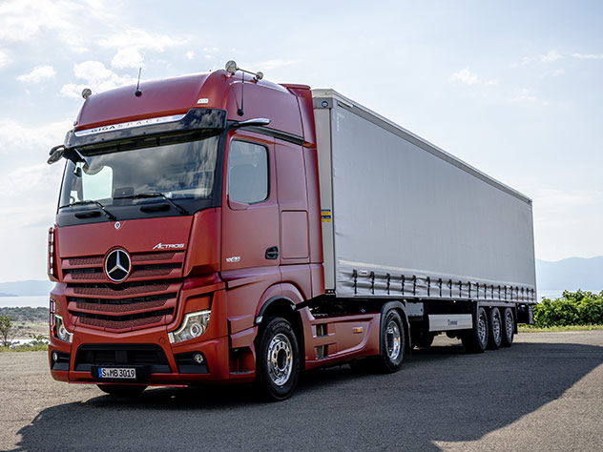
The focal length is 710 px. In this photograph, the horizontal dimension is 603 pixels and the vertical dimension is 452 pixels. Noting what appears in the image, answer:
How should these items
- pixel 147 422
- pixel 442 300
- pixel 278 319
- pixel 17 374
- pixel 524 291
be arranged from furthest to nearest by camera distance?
pixel 524 291 → pixel 442 300 → pixel 17 374 → pixel 278 319 → pixel 147 422

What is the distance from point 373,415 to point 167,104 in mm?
4098

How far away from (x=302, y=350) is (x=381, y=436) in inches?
113

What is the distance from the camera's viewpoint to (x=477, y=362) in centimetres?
1327

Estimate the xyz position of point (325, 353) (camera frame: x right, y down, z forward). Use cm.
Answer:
(32, 169, 937)

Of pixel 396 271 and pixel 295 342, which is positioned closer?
pixel 295 342

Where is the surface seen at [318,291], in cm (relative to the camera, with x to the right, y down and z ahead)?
(22, 86, 926)

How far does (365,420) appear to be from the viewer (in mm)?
6814

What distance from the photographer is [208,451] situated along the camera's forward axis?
550 cm

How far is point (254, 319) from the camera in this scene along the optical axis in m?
7.79

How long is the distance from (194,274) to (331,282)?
261 cm

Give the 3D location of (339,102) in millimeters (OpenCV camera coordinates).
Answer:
(530, -1743, 9977)

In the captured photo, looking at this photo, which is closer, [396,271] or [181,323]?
[181,323]

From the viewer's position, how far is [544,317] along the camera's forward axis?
35.4m

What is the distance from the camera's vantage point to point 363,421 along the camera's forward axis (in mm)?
6704

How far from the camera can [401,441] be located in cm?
583

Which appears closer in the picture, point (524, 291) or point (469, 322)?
point (469, 322)

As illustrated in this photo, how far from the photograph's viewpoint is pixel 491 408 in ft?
24.7

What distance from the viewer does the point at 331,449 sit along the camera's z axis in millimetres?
5527

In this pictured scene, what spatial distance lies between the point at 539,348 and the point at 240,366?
11.4m

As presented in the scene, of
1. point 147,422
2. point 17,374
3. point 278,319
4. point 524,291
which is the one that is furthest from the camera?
point 524,291

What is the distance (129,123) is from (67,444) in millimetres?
3759

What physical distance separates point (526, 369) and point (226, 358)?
20.4 ft
